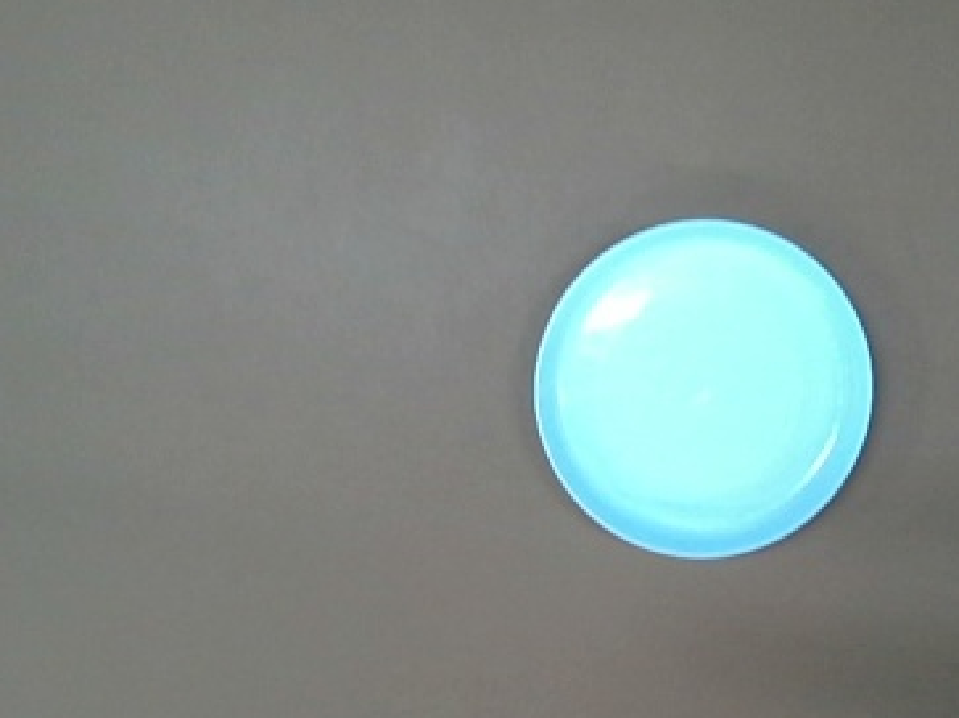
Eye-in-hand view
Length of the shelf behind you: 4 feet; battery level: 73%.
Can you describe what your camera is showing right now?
A round, shiny light blue plate sits on the right side of a plain grey surface with nothing else around it.

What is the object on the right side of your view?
It is a bright light blue plate.

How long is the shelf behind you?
The shelf behind me is 4 feet long.

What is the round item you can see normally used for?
Holding or serving food

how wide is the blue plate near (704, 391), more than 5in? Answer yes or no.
yes

